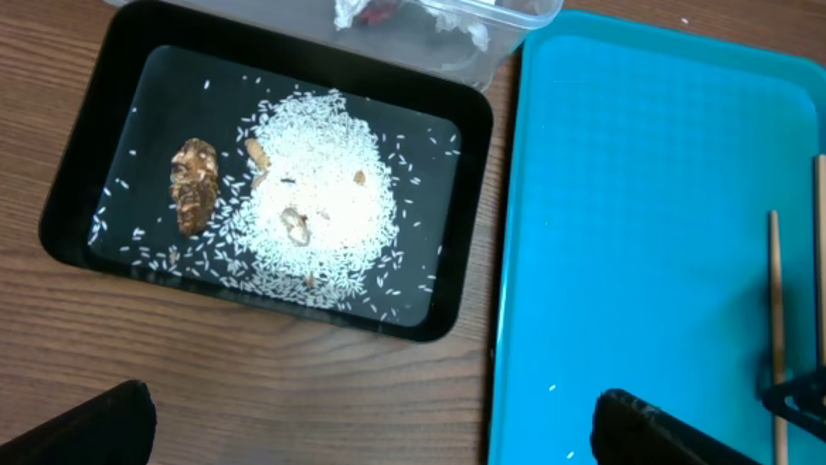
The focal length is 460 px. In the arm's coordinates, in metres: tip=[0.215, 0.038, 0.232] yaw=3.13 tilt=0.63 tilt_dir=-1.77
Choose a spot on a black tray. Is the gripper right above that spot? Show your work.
Black tray: at (167, 43)
Going straight down, the gripper lands at: (328, 345)
Gap right in the picture ≈ -0.126 m
Gap up in the picture ≈ 0.219 m
Picture right, in the arm's axes = (cos(yaw), sin(yaw)) = (cos(3.13), sin(3.13)) = (-1.000, 0.012)
Picture up, in the arm's axes = (-sin(yaw), cos(yaw)) = (-0.012, -1.000)
Move = gap right × picture right + gap up × picture up = -0.126 × (-1.000, 0.012) + 0.219 × (-0.012, -1.000) = (0.123, -0.221) m
New position = tip + move = (0.215, 0.038) + (0.123, -0.221) = (0.338, -0.183) m
Length of the move = √(0.123² + (-0.221)²) = 0.253 m
Lined up (within 0.02 m)? 0.253 ≥ 0.02, so no
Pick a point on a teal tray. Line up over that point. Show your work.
Teal tray: at (672, 126)
Going straight down, the gripper lands at: (328, 345)
Gap right in the picture ≈ 0.291 m
Gap up in the picture ≈ 0.185 m
Picture right, in the arm's axes = (cos(yaw), sin(yaw)) = (cos(3.13), sin(3.13)) = (-1.000, 0.012)
Picture up, in the arm's axes = (-sin(yaw), cos(yaw)) = (-0.012, -1.000)
Move = gap right × picture right + gap up × picture up = 0.291 × (-1.000, 0.012) + 0.185 × (-0.012, -1.000) = (-0.293, -0.182) m
New position = tip + move = (0.215, 0.038) + (-0.293, -0.182) = (-0.078, -0.144) m
Length of the move = √((-0.293)² + (-0.182)²) = 0.345 m
Lined up to begin with (within 0.02 m)? 0.345 ≥ 0.02, so no
